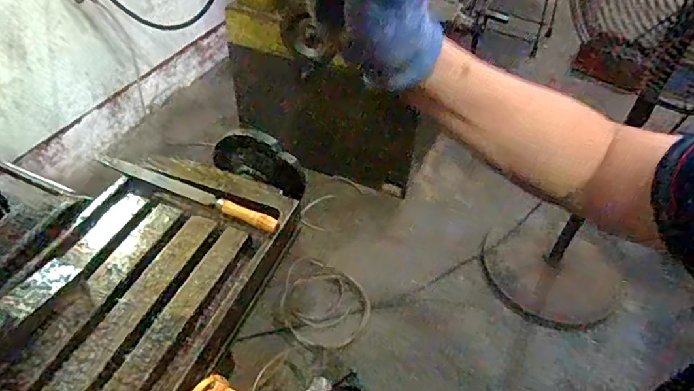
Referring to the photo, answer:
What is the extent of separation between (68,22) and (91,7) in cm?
10.3

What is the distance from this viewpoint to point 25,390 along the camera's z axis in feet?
1.440

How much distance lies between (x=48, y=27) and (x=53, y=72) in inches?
6.44

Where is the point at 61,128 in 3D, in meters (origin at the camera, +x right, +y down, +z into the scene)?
(-1.084, -0.254, 1.824)

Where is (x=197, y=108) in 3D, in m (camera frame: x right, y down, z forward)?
(-0.690, -0.400, 2.219)

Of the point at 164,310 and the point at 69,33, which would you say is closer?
the point at 164,310

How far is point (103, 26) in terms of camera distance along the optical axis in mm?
1803

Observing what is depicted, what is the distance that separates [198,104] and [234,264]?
1816mm

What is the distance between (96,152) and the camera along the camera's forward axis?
1.989 meters

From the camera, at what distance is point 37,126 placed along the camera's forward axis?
67.87 inches

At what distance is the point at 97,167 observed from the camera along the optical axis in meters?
2.000

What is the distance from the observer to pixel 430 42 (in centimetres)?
27.6

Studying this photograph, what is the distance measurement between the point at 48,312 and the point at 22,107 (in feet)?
4.850

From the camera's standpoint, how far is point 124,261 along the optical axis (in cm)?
55.3

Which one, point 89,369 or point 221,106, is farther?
point 221,106

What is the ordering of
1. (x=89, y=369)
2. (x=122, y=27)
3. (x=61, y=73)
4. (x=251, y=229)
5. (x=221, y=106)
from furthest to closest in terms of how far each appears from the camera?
(x=221, y=106) > (x=122, y=27) > (x=61, y=73) > (x=251, y=229) > (x=89, y=369)

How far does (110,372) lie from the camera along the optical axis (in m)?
0.455

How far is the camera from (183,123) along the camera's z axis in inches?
84.27

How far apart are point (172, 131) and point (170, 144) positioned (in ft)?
0.214

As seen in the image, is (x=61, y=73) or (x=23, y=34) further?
(x=61, y=73)

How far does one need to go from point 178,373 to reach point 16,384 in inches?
5.49

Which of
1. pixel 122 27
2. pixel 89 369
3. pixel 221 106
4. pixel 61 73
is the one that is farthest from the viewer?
pixel 221 106

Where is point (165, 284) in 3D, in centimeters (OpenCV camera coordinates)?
(-20.2, 9.8, 53.4)
